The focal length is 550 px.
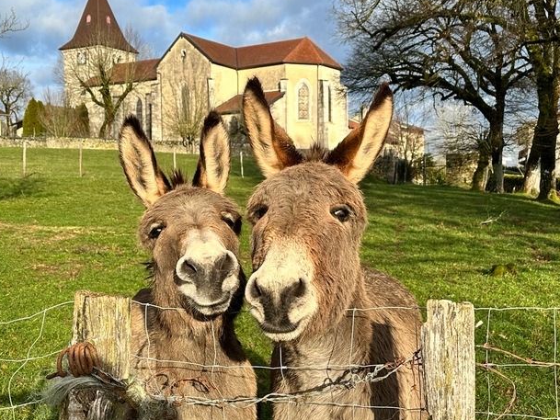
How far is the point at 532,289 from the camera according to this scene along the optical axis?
9.62 metres

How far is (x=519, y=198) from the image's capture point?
2668cm

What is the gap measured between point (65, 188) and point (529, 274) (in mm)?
19448

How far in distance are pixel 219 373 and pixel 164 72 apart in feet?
221

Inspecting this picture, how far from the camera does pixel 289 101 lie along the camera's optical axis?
210 ft

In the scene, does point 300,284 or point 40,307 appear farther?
point 40,307

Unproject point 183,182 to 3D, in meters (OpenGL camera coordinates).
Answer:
(-0.70, 0.20, -4.09)

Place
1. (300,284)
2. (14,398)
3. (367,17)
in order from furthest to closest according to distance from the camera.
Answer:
1. (367,17)
2. (14,398)
3. (300,284)

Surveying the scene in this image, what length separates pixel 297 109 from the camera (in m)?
64.8

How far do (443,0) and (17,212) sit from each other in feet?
48.7

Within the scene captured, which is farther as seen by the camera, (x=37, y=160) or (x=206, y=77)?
(x=206, y=77)

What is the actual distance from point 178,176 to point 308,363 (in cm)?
187

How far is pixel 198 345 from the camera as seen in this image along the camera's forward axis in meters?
3.16

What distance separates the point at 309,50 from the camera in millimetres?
66179

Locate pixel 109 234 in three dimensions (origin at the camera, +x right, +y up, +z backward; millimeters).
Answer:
(-4570, -694, -15191)

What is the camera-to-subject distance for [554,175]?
26.3 meters

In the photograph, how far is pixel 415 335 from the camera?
3787mm

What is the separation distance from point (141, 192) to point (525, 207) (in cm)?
2091

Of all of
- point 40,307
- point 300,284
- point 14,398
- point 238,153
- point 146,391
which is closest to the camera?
point 300,284

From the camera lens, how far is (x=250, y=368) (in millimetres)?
3401

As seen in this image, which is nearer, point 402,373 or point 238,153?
point 402,373

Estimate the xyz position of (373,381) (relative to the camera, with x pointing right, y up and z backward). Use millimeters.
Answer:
(502, -920, -2866)

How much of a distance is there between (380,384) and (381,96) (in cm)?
158
